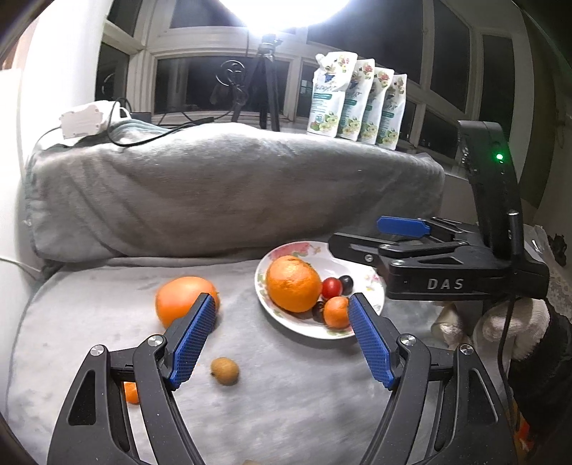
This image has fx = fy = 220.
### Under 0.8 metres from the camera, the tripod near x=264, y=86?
yes

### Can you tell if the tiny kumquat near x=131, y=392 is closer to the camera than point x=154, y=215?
yes

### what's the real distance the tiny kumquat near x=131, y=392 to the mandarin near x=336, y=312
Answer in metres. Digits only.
0.235

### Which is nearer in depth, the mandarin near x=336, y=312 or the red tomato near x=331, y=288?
mandarin

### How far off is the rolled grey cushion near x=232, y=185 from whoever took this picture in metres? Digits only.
0.273

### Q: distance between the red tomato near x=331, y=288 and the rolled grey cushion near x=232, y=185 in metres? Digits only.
0.186

